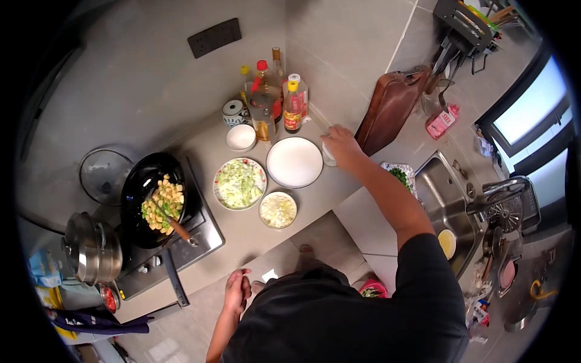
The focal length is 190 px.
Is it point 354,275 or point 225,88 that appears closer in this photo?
point 225,88

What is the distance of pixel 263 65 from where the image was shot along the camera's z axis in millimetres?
492

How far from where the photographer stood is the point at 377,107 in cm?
39.8

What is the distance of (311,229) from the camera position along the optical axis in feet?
5.26

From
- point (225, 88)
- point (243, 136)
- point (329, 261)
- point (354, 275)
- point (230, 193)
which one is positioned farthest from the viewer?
point (329, 261)

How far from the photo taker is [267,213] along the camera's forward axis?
0.56 meters

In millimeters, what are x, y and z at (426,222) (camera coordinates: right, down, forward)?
(267, 83, 312)

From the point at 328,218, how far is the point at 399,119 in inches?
42.48

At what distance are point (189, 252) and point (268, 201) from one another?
35.4 cm

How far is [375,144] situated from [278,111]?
384mm

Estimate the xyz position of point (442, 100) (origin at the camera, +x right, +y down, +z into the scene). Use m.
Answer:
(0.574, -0.326, 0.515)

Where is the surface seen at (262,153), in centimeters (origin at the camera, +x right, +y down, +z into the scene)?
(-14.7, -12.3, 76.7)

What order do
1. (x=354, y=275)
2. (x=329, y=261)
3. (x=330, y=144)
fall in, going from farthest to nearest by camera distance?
(x=329, y=261)
(x=354, y=275)
(x=330, y=144)

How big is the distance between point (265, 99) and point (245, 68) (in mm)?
165

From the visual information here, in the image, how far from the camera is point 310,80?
2.077ft

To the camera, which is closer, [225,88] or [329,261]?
[225,88]

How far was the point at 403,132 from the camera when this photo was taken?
2488 mm

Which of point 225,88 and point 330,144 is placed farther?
point 225,88

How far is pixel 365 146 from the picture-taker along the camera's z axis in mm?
550

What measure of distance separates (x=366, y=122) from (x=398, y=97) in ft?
0.39

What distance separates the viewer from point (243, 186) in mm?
606

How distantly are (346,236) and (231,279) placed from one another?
3.873 feet

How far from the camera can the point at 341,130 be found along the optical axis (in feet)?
1.74
